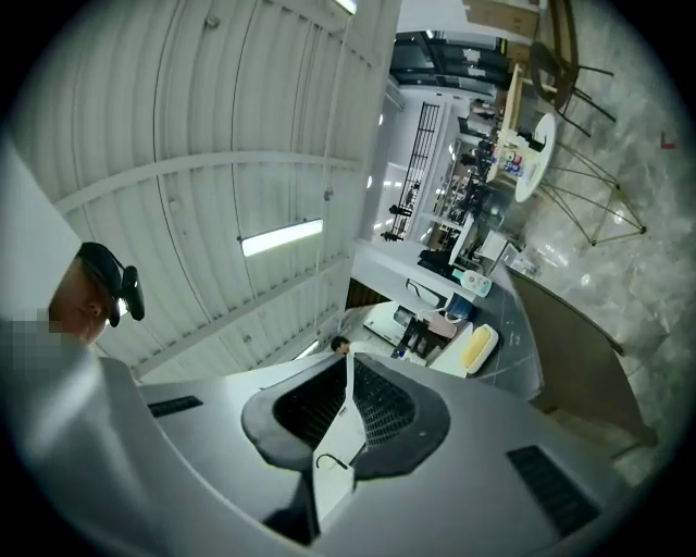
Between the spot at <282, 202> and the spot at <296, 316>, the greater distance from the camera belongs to the spot at <296, 316>.
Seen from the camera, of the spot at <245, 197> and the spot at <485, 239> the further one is the spot at <485, 239>.
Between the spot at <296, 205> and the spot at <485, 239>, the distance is 2.62 metres.
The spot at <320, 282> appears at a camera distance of 3.52 metres.
